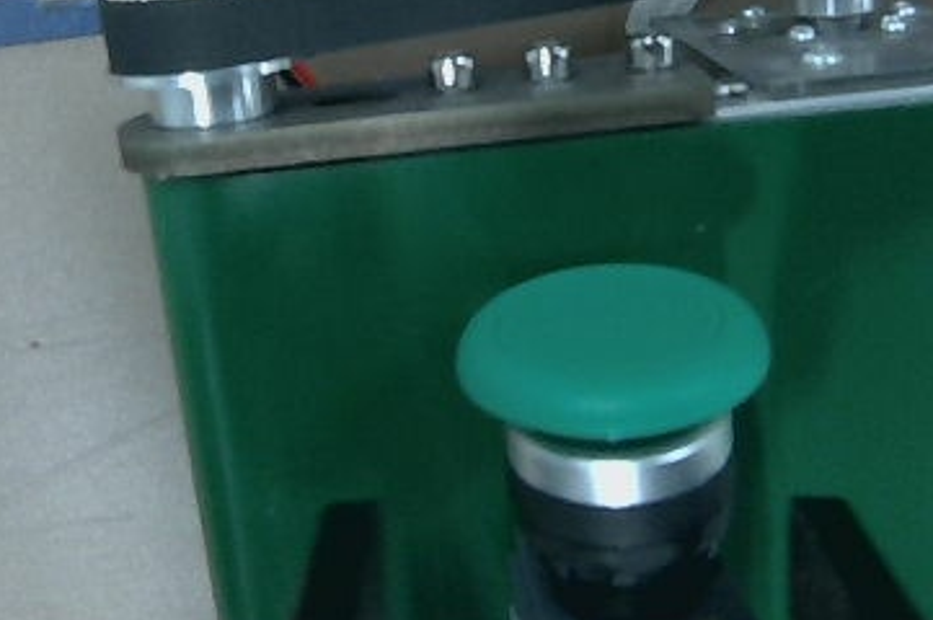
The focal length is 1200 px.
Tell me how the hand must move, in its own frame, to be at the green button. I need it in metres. right 0.000m, up 0.033m, back 0.011m
